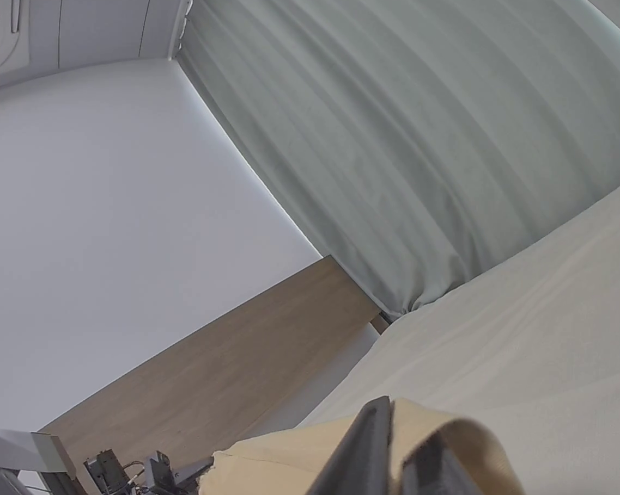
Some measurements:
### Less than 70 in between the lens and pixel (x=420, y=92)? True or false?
true

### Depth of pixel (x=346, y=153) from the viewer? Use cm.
117.7 cm

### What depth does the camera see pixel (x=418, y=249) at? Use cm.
109.0 cm

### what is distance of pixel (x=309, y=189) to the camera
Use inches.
54.8 in

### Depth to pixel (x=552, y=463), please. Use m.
0.140 m

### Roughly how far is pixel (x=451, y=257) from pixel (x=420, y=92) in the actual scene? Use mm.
610 mm

